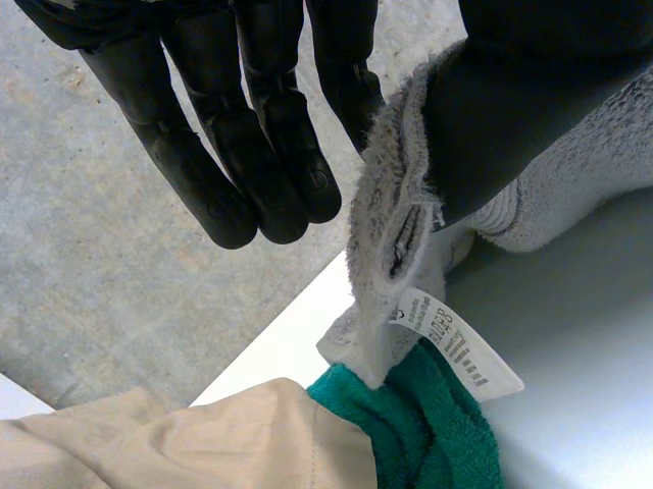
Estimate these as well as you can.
1. What's the z-distance of the surface at (73, 337) from the camera?
0.534 m
2. What's the z-distance of the surface at (366, 105) from the camera?
0.146 m
3. What's the z-distance of the surface at (258, 334) from the camera?
0.620 m
4. What's the z-distance of the surface at (101, 103) from the camera?
0.507 m
